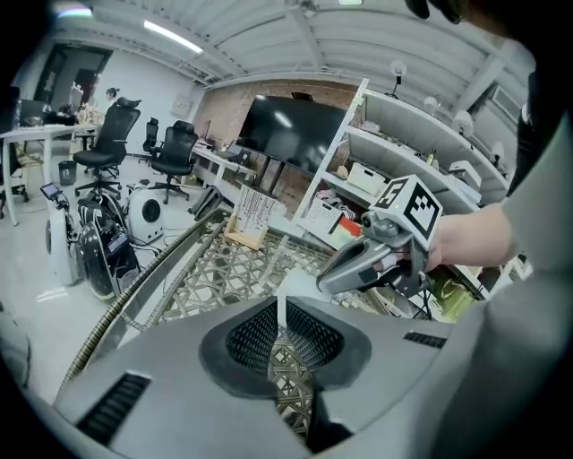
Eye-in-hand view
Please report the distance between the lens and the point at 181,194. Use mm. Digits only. 1755
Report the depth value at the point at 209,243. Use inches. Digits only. 11.8
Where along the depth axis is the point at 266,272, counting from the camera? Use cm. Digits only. 31.8
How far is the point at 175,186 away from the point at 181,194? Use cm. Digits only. 17.0
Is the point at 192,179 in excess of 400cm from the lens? no
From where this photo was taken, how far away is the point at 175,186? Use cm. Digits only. 170.2
